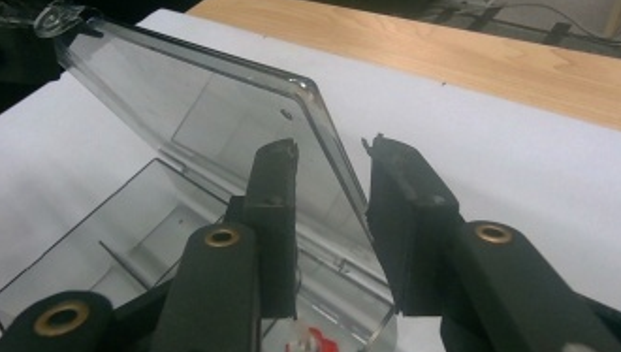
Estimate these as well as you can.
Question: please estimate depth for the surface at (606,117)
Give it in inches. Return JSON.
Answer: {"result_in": 11.4}

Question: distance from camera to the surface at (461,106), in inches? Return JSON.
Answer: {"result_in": 11.7}

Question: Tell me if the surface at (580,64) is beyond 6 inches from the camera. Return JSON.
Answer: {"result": true}

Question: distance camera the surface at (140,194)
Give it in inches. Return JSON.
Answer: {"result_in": 10.3}

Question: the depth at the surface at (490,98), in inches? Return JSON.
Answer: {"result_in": 11.6}

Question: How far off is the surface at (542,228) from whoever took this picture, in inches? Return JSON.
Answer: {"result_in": 8.8}

